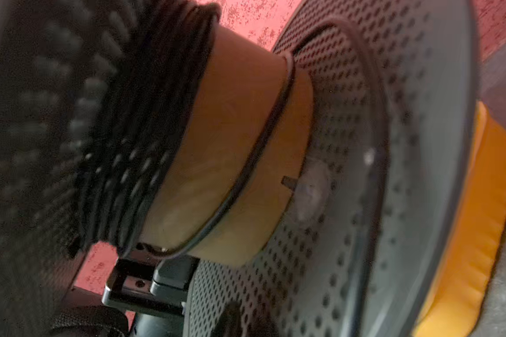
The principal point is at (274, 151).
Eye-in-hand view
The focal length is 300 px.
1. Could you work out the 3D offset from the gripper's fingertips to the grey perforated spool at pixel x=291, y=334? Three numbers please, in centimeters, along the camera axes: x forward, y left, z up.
(-2.5, -0.5, 1.0)
